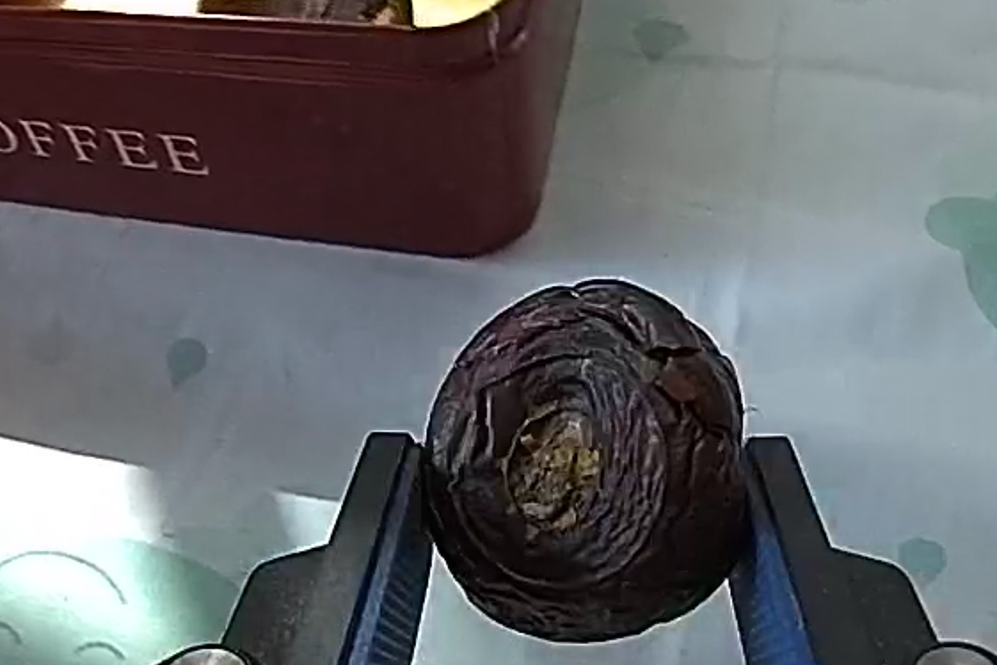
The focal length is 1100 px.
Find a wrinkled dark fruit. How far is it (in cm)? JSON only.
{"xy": [585, 502], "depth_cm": 10.4}
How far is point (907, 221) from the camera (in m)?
0.198
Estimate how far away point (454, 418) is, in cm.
11.3
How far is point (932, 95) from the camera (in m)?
0.221
